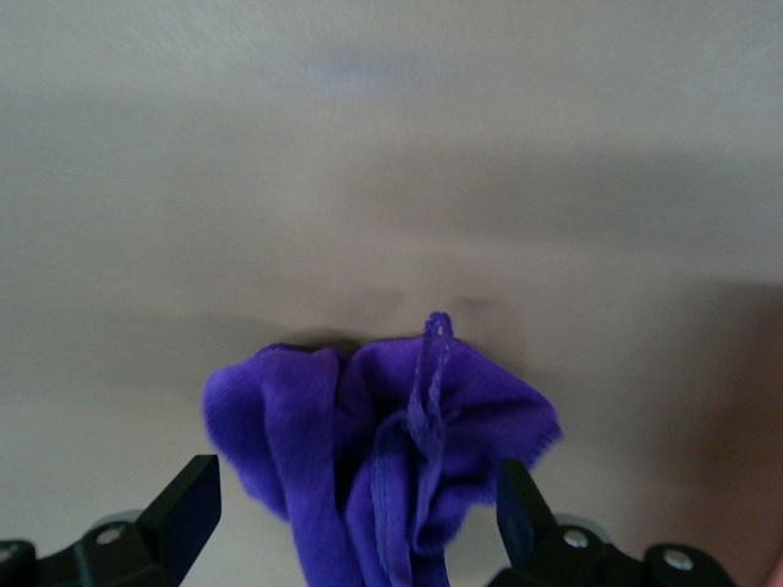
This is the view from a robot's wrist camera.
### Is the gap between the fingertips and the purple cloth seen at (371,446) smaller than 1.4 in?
Yep.

